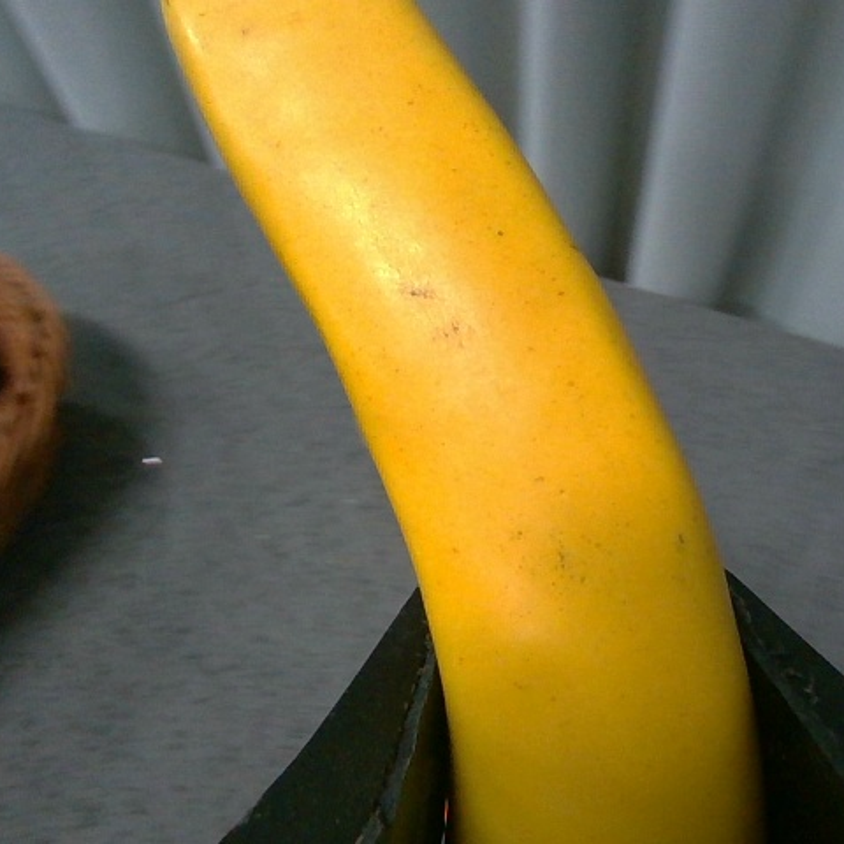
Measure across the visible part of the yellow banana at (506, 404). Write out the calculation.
Real size ~ 3.2 cm
Opposite edges: (371, 453), (634, 359)
Apparent size = sqrt((634 - 371)**2 + (453 - 359)**2) = 279 px
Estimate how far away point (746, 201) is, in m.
0.390
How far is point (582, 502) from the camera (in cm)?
7.1
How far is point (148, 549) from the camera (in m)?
0.316
